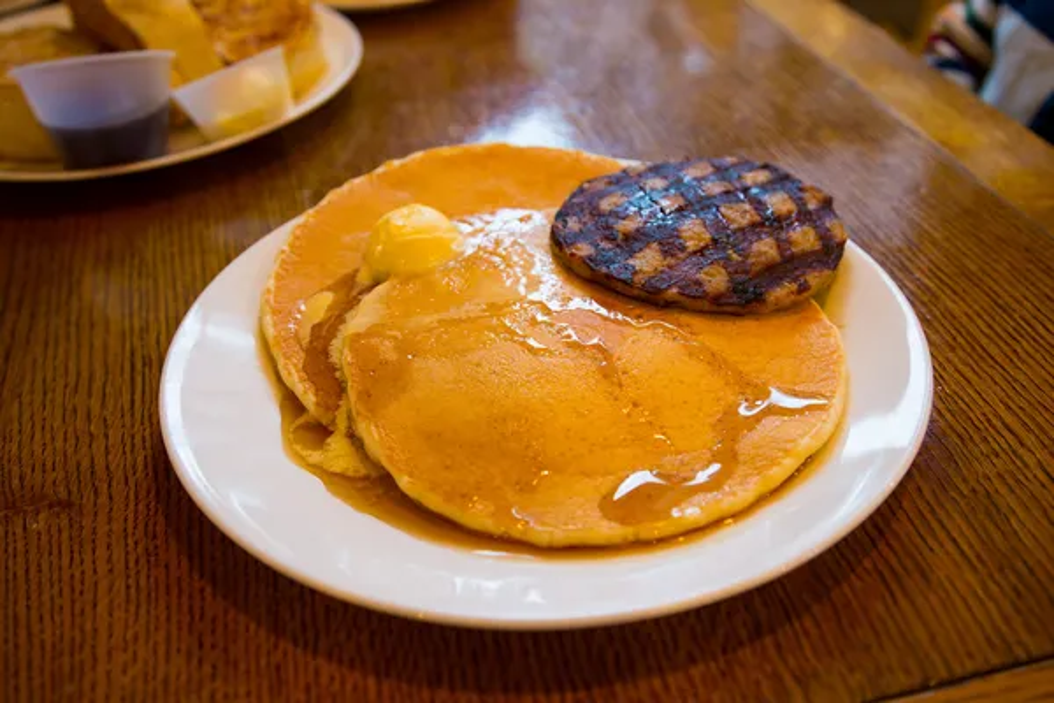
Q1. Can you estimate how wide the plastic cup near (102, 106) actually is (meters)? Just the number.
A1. 0.066

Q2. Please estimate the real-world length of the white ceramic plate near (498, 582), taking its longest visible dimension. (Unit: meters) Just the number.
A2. 0.216

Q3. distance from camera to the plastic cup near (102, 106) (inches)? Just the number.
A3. 22.4

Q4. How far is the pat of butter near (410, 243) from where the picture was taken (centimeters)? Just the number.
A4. 44.6

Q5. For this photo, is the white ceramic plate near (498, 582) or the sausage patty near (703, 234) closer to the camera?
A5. white ceramic plate

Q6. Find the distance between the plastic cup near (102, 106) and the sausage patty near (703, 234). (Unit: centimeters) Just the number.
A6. 29.8

